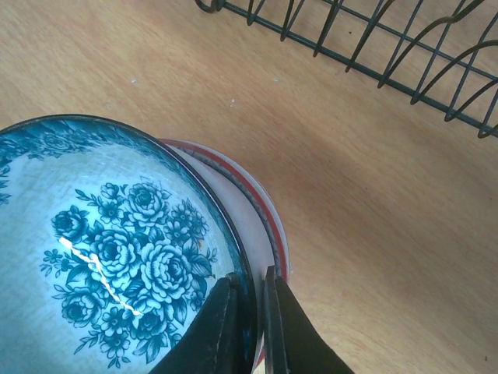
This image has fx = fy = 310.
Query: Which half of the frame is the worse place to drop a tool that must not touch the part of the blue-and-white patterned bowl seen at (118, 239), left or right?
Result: left
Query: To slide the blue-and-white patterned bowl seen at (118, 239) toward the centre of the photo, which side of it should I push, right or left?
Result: left
